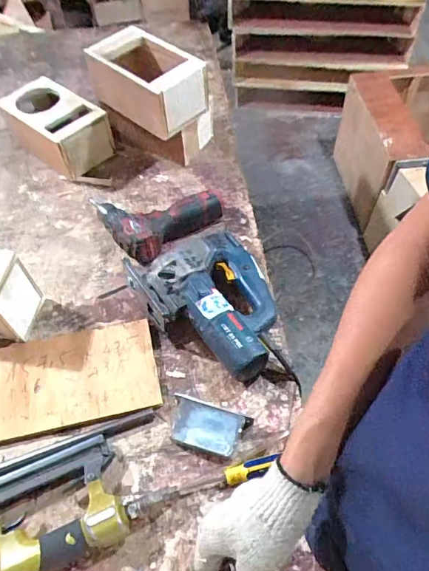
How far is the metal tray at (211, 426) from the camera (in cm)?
58.4
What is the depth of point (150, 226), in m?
0.737
